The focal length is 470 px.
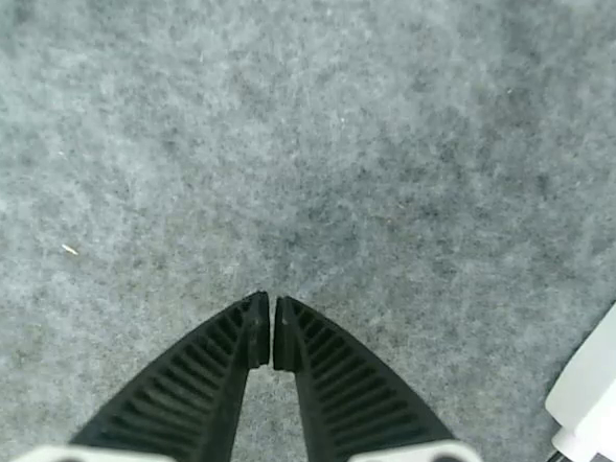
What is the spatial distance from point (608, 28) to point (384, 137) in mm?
68

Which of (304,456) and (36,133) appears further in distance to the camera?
(304,456)

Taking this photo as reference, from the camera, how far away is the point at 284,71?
0.126m

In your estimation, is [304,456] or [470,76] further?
[304,456]

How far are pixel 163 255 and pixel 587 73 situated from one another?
0.129 m

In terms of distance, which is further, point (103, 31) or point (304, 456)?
point (304, 456)

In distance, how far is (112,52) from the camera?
0.397ft

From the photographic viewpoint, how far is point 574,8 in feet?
0.426

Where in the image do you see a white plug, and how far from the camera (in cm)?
(601, 388), 13.9 cm

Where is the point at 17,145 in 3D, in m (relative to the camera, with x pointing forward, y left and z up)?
(0.124, 0.077, 0.023)

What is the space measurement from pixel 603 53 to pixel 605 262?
0.061 m

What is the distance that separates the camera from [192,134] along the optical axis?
12.7cm

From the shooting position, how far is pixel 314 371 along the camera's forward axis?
0.100 m

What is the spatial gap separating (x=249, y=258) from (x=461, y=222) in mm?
63

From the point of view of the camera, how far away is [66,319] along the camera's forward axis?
0.446 ft

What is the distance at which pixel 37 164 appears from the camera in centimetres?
12.6

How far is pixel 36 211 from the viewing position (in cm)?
12.8

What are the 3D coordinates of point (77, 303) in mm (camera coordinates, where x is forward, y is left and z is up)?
(135, 66, -21)
